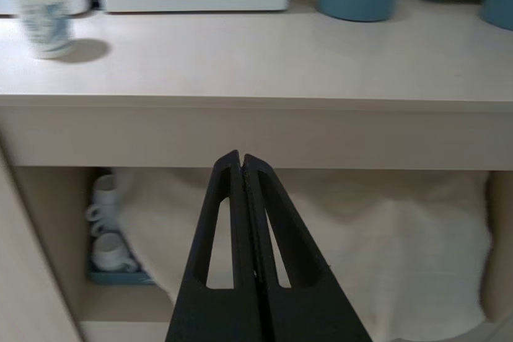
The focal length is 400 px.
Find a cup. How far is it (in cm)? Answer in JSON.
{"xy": [111, 257], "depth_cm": 78.7}
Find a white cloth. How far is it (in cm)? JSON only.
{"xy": [394, 221], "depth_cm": 70.4}
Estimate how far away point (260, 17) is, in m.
0.604
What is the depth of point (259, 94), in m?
0.430
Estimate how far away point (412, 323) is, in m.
0.759
